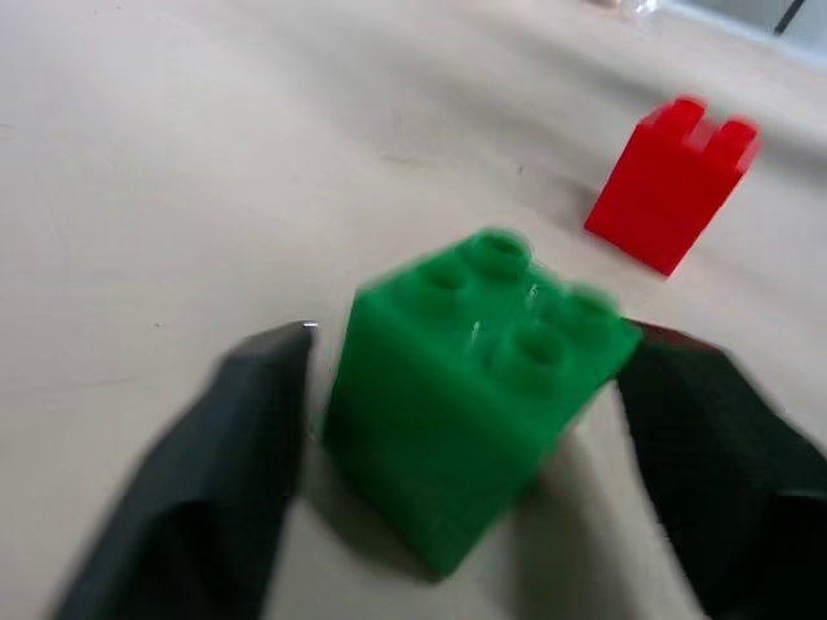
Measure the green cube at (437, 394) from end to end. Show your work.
Physical span ≈ 5.0 cm
Opposite edges: (356, 487), (545, 271)
Apparent span = √((545 − 356)² + (487 − 271)²) = 287 px
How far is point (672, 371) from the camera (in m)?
0.081
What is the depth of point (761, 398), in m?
0.073
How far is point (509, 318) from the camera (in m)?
0.077
